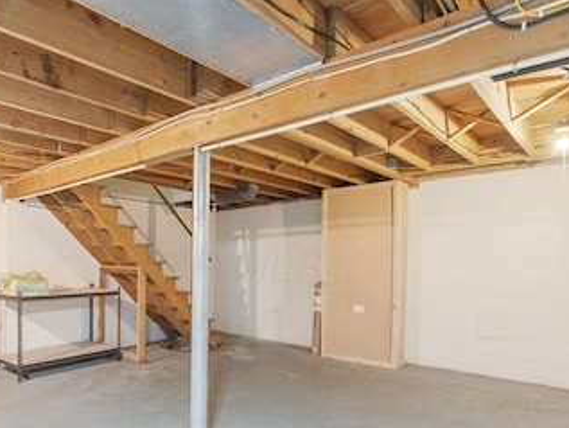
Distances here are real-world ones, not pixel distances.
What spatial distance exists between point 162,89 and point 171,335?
15.2 feet

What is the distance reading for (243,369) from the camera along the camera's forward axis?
4.53 meters

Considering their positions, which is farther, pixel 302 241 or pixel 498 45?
pixel 302 241

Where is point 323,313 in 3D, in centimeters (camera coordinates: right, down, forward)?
(43, 128, 539)

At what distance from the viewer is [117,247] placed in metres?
4.96

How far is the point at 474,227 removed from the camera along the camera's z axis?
5042 mm

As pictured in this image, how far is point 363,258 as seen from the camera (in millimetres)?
5231

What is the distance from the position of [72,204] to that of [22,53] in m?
2.98

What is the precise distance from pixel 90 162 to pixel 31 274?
165cm

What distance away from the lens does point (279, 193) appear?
20.2 ft

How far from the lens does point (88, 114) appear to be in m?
2.86

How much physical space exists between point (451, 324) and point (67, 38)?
4668 mm

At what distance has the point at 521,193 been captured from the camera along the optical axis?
4859 millimetres

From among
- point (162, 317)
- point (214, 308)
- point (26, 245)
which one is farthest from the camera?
point (214, 308)

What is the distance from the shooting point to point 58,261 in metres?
5.03

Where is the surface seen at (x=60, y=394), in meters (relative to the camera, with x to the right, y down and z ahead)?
(-1.99, 1.60, 3.31)

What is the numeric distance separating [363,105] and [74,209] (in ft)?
13.0

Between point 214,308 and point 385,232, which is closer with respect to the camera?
point 385,232

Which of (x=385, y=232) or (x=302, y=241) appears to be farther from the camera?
(x=302, y=241)

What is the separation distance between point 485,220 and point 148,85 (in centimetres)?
395

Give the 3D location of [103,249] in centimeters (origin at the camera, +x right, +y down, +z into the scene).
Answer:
(-236, 46, 511)

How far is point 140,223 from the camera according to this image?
5.89m

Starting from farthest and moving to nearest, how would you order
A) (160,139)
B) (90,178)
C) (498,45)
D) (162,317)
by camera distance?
(162,317) → (90,178) → (160,139) → (498,45)
